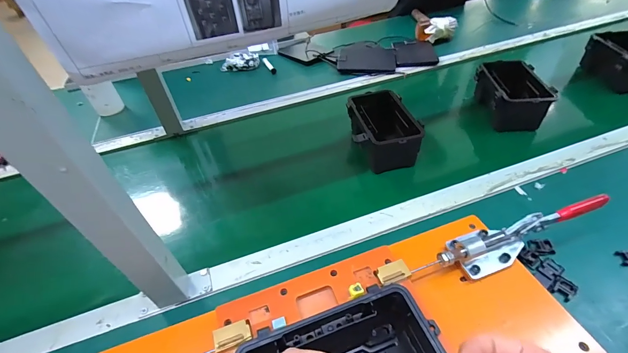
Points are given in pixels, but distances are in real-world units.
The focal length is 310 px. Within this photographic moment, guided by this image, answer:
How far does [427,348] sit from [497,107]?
550 millimetres

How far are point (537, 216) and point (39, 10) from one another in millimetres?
485

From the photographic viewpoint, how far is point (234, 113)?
79.7 centimetres

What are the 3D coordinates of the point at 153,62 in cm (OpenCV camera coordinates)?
(-13.7, -9.7, 26.1)

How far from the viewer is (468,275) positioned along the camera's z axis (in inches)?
13.05

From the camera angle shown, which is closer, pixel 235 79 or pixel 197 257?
pixel 197 257

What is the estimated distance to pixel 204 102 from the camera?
886 millimetres

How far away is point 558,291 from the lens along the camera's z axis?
0.396 meters

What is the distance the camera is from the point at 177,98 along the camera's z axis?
0.886 metres

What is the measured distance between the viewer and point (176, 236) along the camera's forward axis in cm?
50.3

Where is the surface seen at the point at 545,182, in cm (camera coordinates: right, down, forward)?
(40.3, 1.0, 53.1)

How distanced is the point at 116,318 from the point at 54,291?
2.921 feet

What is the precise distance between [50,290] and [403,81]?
1.324 metres

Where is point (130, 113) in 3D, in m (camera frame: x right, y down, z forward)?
(-0.529, -0.181, 0.879)

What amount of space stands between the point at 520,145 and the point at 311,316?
2.098 feet

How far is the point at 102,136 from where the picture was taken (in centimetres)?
79.7

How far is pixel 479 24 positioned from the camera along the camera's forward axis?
1175mm

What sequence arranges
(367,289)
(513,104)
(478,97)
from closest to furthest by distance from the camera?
(367,289) → (513,104) → (478,97)

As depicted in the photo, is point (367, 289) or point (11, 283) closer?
point (367, 289)

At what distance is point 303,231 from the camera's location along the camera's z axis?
597 millimetres

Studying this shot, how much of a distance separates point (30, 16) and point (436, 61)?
2.999 feet

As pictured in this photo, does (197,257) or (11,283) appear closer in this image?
(197,257)

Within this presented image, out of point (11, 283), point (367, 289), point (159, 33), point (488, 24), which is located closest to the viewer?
point (159, 33)
